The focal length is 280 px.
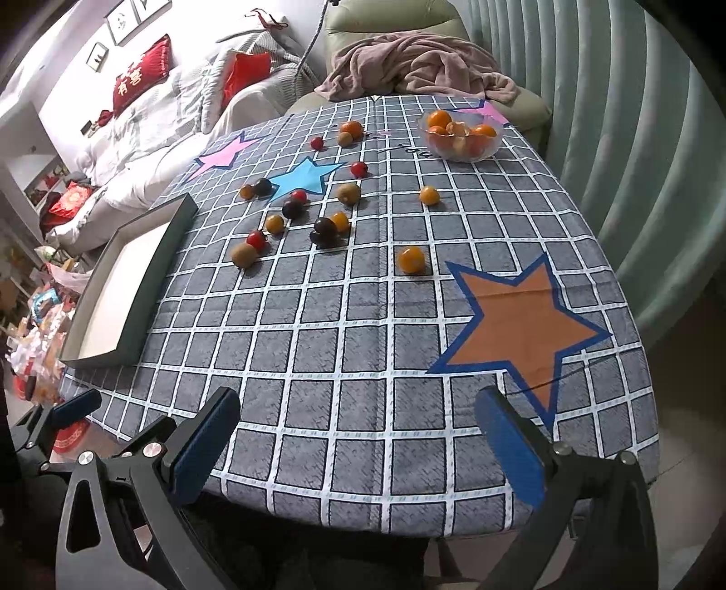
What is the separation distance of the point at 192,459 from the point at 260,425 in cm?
12.7

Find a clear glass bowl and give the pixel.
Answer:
(461, 141)

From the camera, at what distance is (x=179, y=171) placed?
3.382 feet

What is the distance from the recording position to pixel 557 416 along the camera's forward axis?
147 mm

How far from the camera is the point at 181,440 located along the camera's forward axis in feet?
0.230

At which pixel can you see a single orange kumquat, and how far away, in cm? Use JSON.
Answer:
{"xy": [412, 259], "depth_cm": 22.6}

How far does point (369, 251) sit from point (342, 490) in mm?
203

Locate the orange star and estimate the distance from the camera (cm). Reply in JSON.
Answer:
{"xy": [521, 327], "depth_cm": 19.0}

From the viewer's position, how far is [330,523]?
140 millimetres

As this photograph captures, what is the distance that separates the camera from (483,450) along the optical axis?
0.487 feet

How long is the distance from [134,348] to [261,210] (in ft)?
0.772

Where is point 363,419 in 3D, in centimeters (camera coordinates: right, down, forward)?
(0.5, 7.3, 17.7)

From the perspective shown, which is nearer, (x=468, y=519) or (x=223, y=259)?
(x=468, y=519)

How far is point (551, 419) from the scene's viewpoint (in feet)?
0.485

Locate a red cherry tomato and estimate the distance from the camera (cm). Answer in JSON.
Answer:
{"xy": [256, 240], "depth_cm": 28.3}

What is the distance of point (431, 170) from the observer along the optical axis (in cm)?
32.3

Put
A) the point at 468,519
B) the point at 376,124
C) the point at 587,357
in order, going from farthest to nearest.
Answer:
the point at 376,124, the point at 587,357, the point at 468,519

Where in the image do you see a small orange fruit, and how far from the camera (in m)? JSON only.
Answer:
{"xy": [339, 221], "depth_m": 0.273}

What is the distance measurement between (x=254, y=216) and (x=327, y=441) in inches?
11.13

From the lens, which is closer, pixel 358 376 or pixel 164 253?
pixel 358 376

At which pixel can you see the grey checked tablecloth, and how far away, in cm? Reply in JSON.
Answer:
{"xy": [344, 344], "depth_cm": 21.2}

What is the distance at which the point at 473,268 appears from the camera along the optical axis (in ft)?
0.748

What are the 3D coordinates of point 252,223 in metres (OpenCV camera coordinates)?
(-0.130, -0.109, 0.322)
